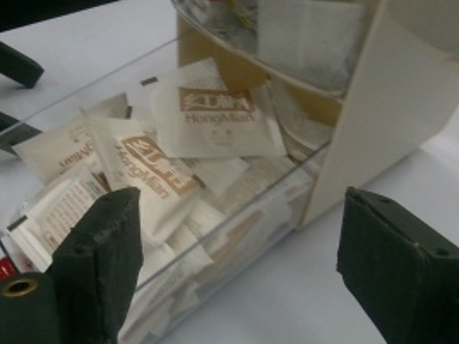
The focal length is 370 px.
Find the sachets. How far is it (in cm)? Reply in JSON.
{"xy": [187, 118], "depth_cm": 20.3}
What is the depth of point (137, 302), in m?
0.15
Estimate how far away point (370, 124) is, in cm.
17.6
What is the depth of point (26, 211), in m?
0.18
